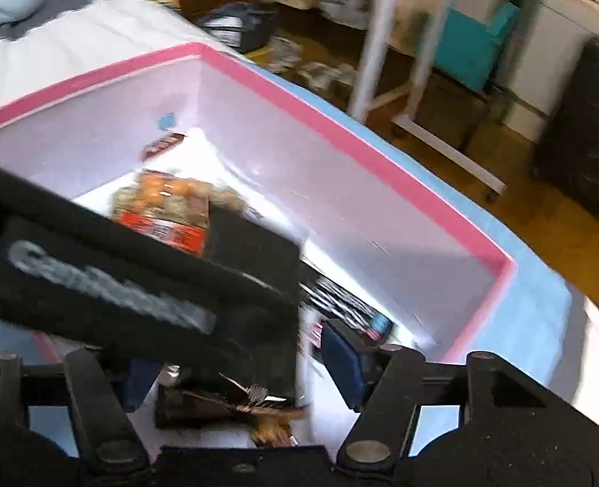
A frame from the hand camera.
Pixel <539, 276> has a depth from the camera of 362 mm.
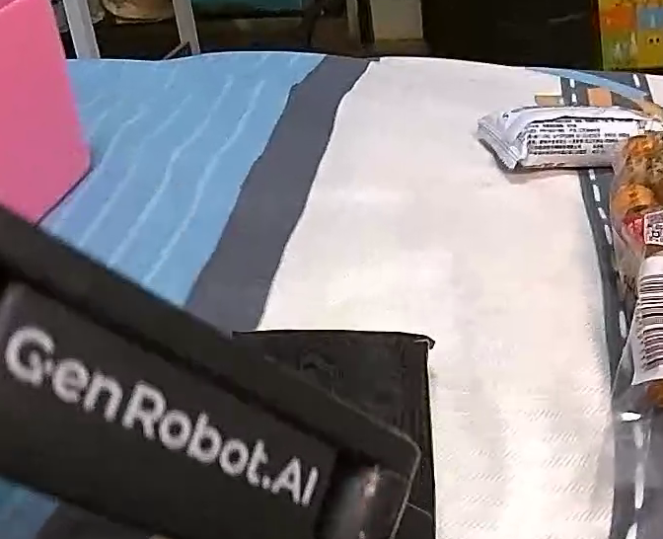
Pixel <107, 374> has a depth from the camera of 63 mm.
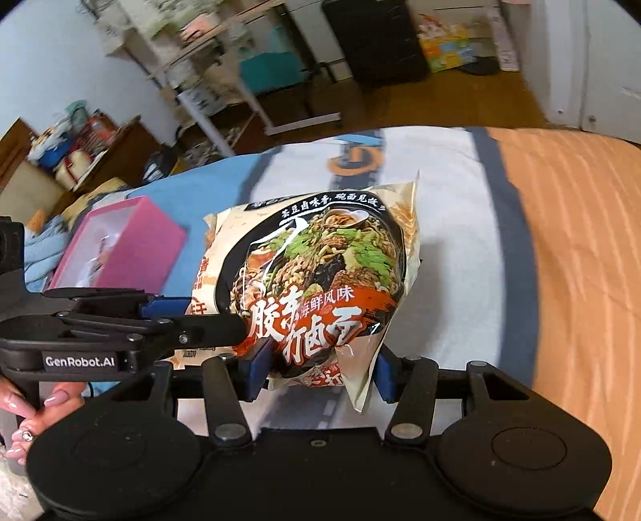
Pixel <349, 158> has a depth from the camera of 391 mm.
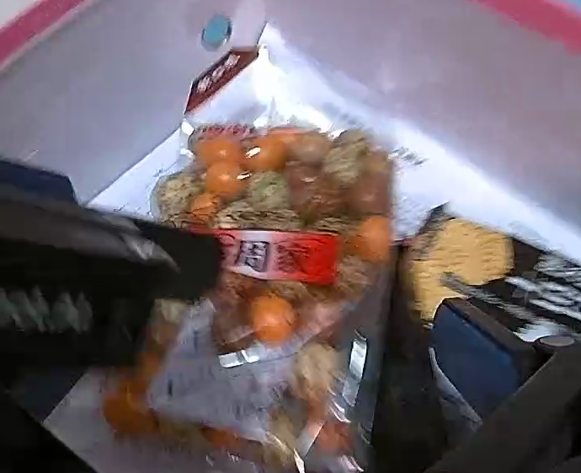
Pixel <478, 256> has a depth from the camera of 245 mm.
